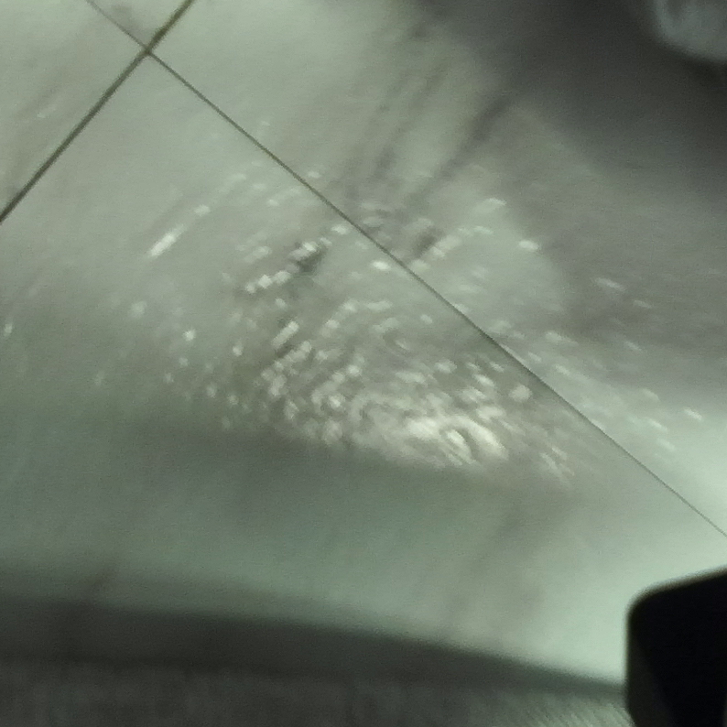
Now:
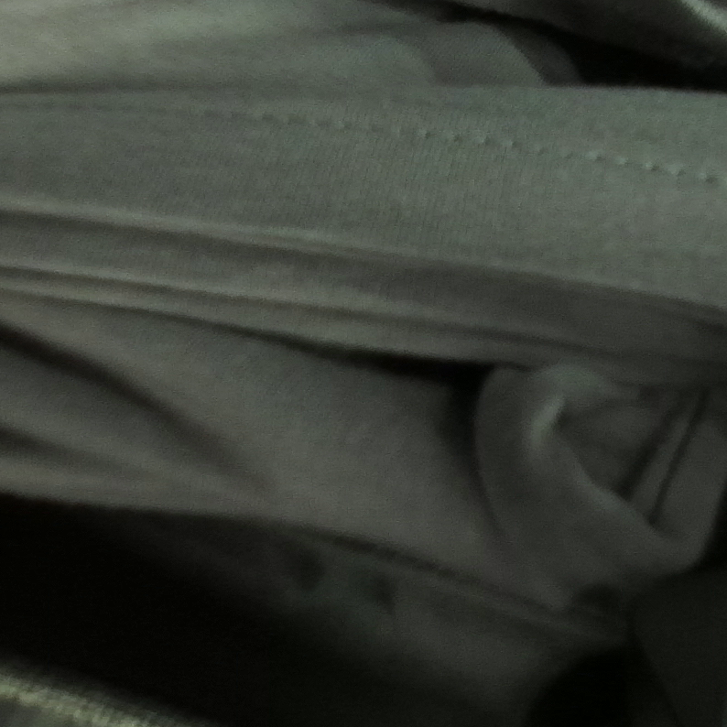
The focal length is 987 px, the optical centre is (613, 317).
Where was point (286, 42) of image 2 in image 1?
out of view
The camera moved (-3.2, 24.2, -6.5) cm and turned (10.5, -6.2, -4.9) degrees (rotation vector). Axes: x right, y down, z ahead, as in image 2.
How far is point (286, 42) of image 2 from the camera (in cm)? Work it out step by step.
Match in image 1: out of view, so can't triangulate
Depth ≈ 12.7 cm
